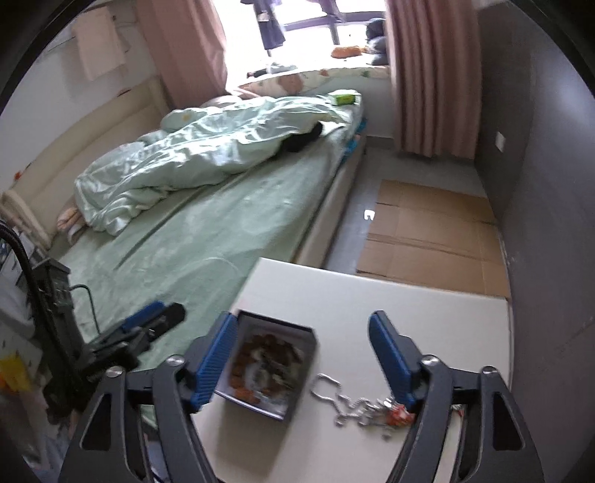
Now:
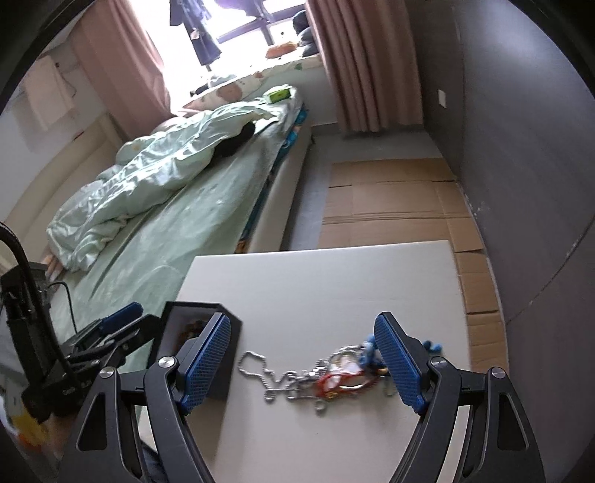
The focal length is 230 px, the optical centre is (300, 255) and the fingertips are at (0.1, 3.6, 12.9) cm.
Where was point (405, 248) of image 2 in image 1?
[471, 301]
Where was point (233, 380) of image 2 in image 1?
[302, 402]
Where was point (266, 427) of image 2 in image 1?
[331, 449]
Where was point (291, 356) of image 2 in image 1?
[363, 383]
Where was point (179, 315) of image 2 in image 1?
[247, 324]
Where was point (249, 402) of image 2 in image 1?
[318, 425]
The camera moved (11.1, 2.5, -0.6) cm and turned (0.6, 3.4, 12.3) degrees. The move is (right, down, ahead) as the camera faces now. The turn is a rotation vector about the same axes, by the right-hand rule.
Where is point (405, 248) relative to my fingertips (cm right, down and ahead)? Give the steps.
Same point in image 1: (471, 301)
Lens distortion: too large to triangulate
Estimated depth ≈ 28.7 cm
Right of the camera ≈ 14.2 cm
Down from the camera ≈ -1.0 cm
Offset = (right, down, depth) - fingertips = (14.2, -1.0, 28.7) - (0.1, 3.6, 12.9) = (14.1, -4.6, 15.8) cm
Is that point where the fingertips would close? no
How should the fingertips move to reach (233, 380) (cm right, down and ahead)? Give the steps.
Same point in image 1: (302, 402)
Lens distortion: too large to triangulate
Estimated depth ≈ 24.7 cm
Right of the camera ≈ -8.4 cm
Down from the camera ≈ 15.6 cm
Offset = (right, down, depth) - fingertips = (-8.4, 15.6, 24.7) - (0.1, 3.6, 12.9) = (-8.5, 12.0, 11.8) cm
Is that point where the fingertips would close? no
